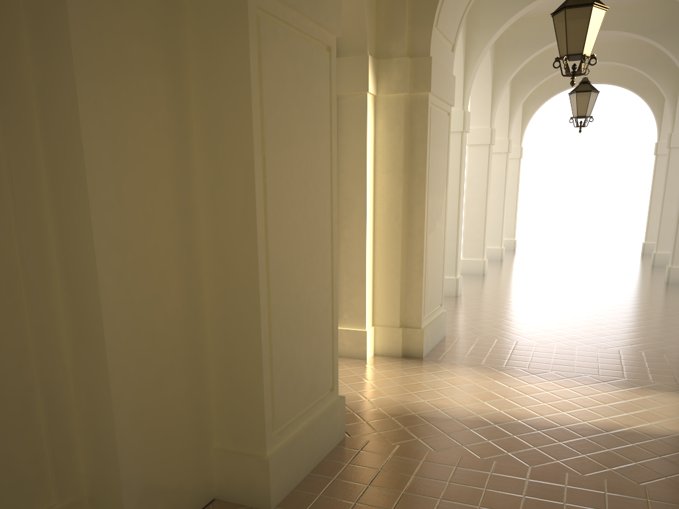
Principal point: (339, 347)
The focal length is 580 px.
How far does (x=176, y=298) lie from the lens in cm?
391

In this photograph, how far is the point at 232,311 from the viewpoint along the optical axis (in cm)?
415

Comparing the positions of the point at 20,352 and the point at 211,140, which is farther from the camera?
the point at 211,140

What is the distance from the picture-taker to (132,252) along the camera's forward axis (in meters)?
3.49

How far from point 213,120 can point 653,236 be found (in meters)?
21.8

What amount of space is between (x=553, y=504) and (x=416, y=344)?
4.16 meters

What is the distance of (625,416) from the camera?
244 inches

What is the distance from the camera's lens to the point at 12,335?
10.4 feet

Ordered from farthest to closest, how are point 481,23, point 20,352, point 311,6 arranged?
point 481,23, point 311,6, point 20,352

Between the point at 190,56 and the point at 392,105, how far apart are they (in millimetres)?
4406

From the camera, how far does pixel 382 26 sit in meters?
7.47

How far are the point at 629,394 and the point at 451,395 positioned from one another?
2094 mm

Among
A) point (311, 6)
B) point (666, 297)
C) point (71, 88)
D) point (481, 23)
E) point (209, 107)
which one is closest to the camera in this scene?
point (71, 88)

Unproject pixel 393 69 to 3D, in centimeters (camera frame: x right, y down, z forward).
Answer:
(70, -359, 752)

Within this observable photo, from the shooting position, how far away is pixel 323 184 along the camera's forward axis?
190 inches

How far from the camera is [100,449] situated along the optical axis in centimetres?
358

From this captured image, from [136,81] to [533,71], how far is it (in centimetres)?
1820

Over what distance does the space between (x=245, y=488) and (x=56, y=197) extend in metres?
2.42

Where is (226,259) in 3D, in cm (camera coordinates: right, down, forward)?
(-79, -61, 407)

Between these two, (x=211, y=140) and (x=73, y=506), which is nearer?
(x=73, y=506)

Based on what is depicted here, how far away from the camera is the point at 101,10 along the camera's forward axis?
3.10 metres

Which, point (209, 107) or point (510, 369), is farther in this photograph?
point (510, 369)

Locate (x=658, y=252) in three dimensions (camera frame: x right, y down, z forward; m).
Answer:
(10.01, -2.98, 18.25)
